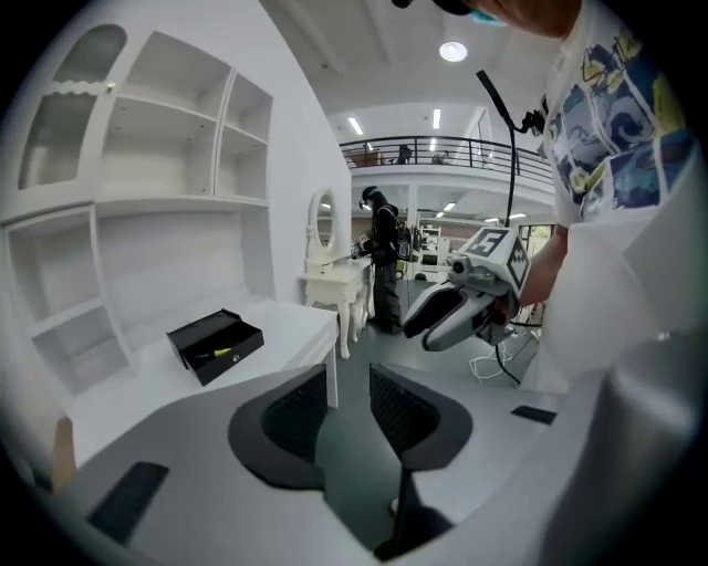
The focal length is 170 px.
Prompt: How far away does the surface at (345, 184) sit from the point where this was shot (metres)?
Response: 2.16

Prompt: How far does the camera sit from the surface at (472, 217) (metres)?
Response: 4.18

Prompt: is the surface at (441, 146) closer than 7 meters to the camera
(yes/no)
Response: Yes

Prompt: What's the depth of the surface at (341, 195) in this frame (metres)?
Response: 2.06

Prompt: Guess how far the surface at (393, 137) is from the lens. Report lengths in metres.
Response: 3.38

Prompt: distance from the surface at (393, 137) to the surface at (345, 184) (metres)?
Response: 2.86

Prompt: Q: distance between the surface at (472, 217) and the surface at (441, 146) (metres)?
Response: 2.24

Prompt: Measure the straight-line distance from the surface at (301, 147) to the surface at (341, 195). Report lengths in metres.
Response: 0.95

